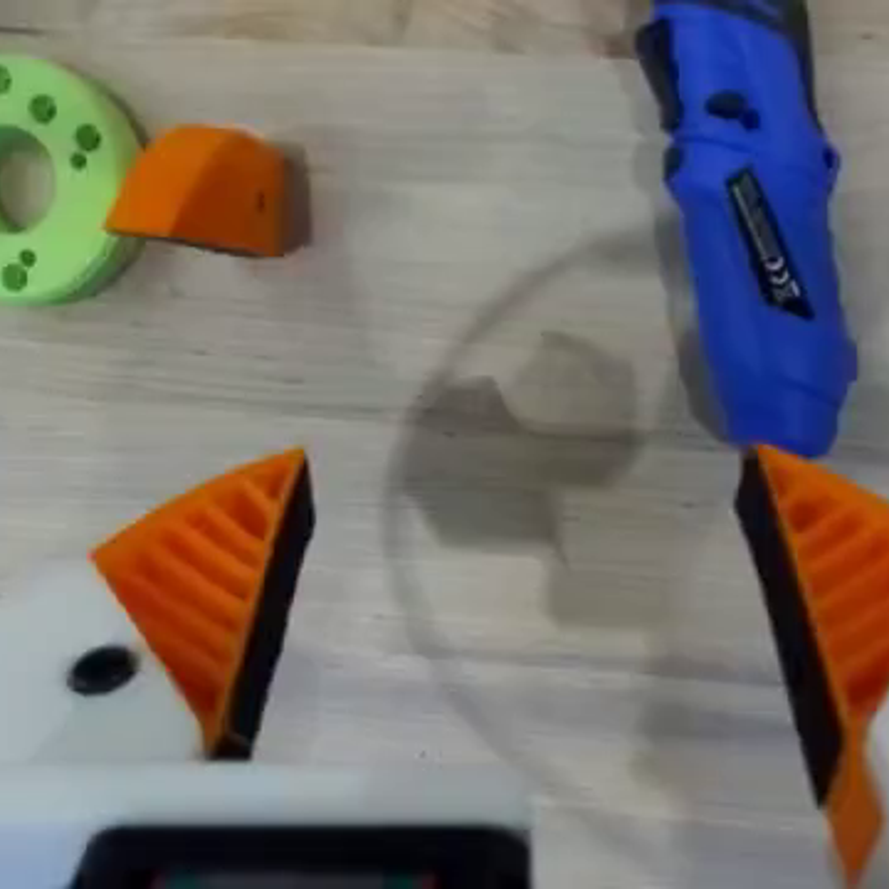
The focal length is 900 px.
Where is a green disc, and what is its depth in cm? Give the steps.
Position in the image: (3, 102)
Edges: (18, 58), (18, 302)
Span in the image = 302 - 58 = 244 px
Actual span ≈ 8.5 cm
Distance = focal length × actual span / span in the image = 900 × 8.5 / 244 = 31.4 cm
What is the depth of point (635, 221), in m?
0.325
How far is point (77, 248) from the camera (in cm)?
32.3
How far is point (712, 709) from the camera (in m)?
0.345
